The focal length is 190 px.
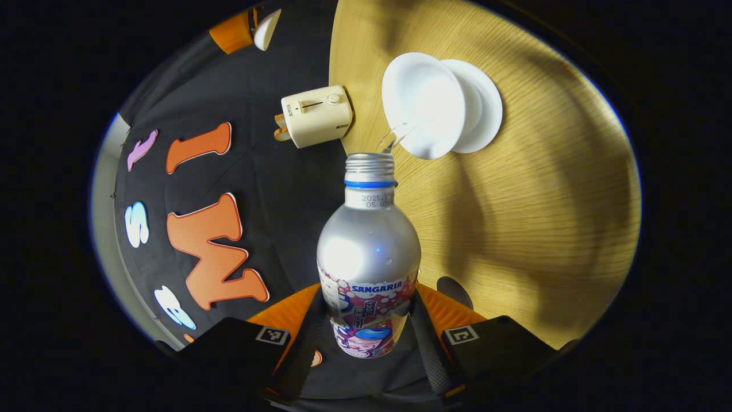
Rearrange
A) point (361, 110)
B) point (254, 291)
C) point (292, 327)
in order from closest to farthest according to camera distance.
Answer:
point (292, 327) < point (361, 110) < point (254, 291)

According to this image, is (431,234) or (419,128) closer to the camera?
(419,128)

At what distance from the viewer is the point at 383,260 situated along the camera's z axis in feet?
0.268

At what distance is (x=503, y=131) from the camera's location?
96 mm

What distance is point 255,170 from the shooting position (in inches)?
20.44

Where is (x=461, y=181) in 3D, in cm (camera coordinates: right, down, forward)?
(9.7, -2.9, 16.7)

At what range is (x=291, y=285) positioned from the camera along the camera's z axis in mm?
451

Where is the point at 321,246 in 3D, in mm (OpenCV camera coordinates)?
(-24, 25, 95)

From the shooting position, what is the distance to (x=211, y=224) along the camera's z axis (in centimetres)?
41.6

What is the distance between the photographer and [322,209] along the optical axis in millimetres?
543

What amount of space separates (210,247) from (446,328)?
618 millimetres

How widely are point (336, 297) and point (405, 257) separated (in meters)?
0.046

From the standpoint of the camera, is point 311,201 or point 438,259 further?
point 311,201

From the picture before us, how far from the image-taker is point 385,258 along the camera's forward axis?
0.269 ft

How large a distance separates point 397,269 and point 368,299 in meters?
0.024

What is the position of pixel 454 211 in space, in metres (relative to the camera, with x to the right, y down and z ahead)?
(0.102, 0.006, 0.196)

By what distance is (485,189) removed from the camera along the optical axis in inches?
5.50

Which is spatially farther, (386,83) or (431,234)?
(431,234)

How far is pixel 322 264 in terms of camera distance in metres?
0.093

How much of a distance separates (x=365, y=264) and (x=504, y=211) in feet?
0.421

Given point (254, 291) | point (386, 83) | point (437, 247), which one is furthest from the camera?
point (254, 291)

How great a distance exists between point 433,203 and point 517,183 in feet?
0.436

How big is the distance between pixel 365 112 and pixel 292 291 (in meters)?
0.555
